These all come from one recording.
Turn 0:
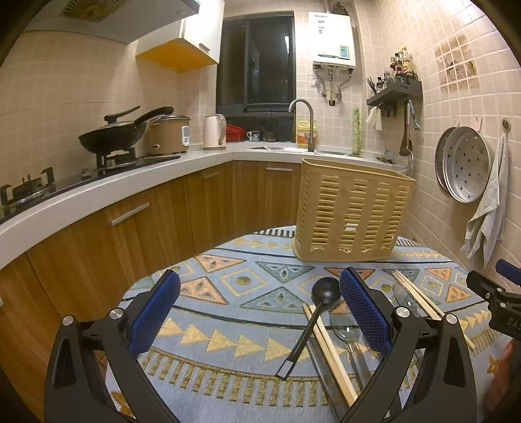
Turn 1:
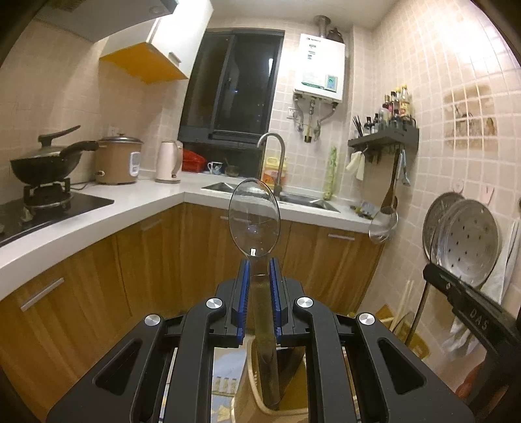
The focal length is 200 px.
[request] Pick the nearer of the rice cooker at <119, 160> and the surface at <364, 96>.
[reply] The rice cooker at <119, 160>
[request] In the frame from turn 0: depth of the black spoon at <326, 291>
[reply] 21.8 cm
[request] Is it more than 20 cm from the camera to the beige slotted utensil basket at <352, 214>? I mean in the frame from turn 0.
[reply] Yep
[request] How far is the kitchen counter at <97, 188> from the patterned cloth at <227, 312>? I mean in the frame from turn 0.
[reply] 37.0 cm
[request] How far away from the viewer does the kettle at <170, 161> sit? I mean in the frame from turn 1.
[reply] 101.0 cm
